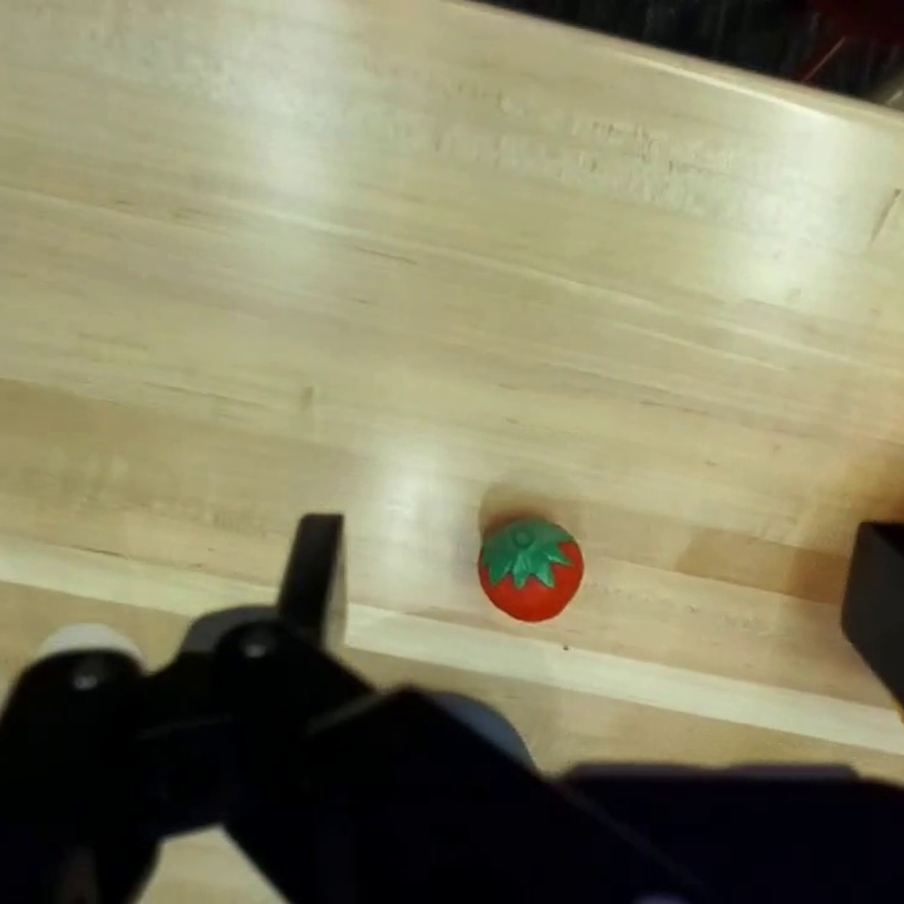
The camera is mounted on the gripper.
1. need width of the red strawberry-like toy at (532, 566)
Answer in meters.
About 0.043 meters across.
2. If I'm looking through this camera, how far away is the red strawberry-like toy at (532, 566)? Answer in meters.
It's about 0.377 meters away.
